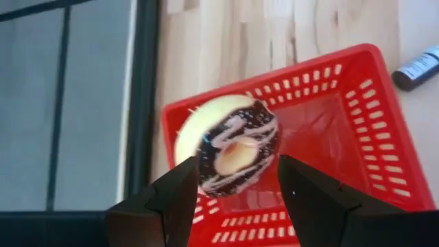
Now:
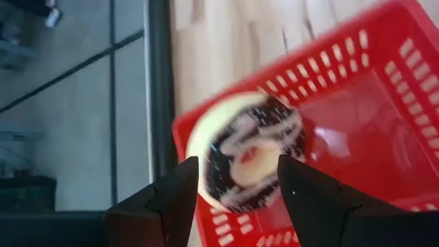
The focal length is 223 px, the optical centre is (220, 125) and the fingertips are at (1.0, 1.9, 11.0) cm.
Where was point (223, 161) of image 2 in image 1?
[211, 152]
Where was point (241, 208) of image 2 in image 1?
[217, 194]
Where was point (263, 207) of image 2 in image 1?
[233, 194]
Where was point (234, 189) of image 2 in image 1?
[216, 177]
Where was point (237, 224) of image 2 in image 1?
[208, 206]
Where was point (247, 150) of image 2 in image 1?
[231, 145]
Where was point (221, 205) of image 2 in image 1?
[201, 190]
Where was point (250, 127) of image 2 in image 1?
[239, 126]
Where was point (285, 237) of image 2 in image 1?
[247, 219]
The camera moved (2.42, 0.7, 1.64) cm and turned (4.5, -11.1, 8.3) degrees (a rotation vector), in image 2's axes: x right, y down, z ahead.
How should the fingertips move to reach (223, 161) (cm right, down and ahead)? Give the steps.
In image 1: (211, 152)
Lens distortion: small
With the camera's turn undone = (211, 152) rotated by (-4.5, 11.1, -8.3) degrees = (260, 168)
Parallax in x = 260 - 223 = 37 px
Pixels from centre = 260 - 220 = 40 px
Depth = (focal length * move right - pixels from centre * move ahead) / parallax = (223 * 2.42 - 40 * 1.64) / 37 = (539.66 - 65.6) / 37 = 474.06 / 37 = 12.8 cm
Right of the camera = (x - centre x) * depth / focal length = (223 - 220) * 12.8 / 223 = 0.2 cm
Down from the camera = (y - centre y) * depth / focal length = (161 - 125) * 12.8 / 223 = 2.1 cm
From the fingertips = (right, down, depth) - fingertips = (0.2, 2.1, 12.8) - (1.0, 1.9, 11.0) = (-0.8, 0.2, 1.8) cm
Would the fingertips close on that exact spot? no
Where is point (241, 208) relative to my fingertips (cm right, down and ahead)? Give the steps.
In image 1: (217, 194)
Lens distortion: small
With the camera's turn undone = (217, 194) rotated by (-4.5, 11.1, -8.3) degrees = (273, 212)
Parallax in x = 273 - 241 = 32 px
Pixels from centre = 273 - 220 = 53 px
Depth = (focal length * move right - pixels from centre * move ahead) / parallax = (223 * 2.42 - 53 * 1.64) / 32 = (539.66 - 86.92) / 32 = 452.74 / 32 = 14.1 cm
Right of the camera = (x - centre x) * depth / focal length = (241 - 220) * 14.1 / 223 = 1.3 cm
Down from the camera = (y - centre y) * depth / focal length = (208 - 125) * 14.1 / 223 = 5.2 cm
From the fingertips = (right, down, depth) - fingertips = (1.3, 5.2, 14.1) - (1.0, 1.9, 11.0) = (0.3, 3.3, 3.1) cm
Would the fingertips close on that exact spot? no
